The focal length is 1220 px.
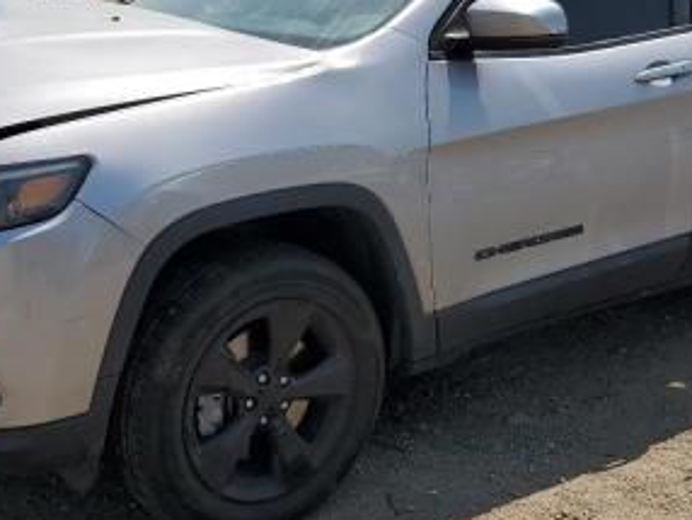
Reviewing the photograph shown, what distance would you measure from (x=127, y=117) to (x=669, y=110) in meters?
1.85

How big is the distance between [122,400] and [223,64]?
0.90 metres

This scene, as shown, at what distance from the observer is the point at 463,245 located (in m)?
3.46

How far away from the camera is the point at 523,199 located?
356 centimetres

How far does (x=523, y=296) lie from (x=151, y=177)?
51.3 inches

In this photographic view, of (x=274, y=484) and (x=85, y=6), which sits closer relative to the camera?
(x=274, y=484)

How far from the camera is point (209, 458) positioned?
3.12m

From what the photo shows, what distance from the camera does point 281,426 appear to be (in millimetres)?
3248

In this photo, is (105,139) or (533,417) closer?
(105,139)

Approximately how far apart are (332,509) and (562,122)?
130cm

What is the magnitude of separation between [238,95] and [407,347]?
2.94ft

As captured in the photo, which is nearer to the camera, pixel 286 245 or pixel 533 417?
pixel 286 245

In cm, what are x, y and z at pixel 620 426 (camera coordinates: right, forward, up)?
(89, 398, -54)

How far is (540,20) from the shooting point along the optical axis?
325 cm

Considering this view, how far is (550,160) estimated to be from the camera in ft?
11.8

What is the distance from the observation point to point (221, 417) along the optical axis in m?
3.19

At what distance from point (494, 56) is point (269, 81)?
744 millimetres

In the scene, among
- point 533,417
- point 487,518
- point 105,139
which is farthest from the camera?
point 533,417

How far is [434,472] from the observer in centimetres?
367

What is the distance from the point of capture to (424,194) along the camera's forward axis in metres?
3.34

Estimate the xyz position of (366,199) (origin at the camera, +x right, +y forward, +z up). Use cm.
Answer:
(5, 322, 16)

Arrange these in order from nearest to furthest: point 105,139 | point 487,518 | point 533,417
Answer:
point 105,139
point 487,518
point 533,417

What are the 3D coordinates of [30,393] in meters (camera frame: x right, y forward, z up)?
(-0.73, 2.83, -0.30)
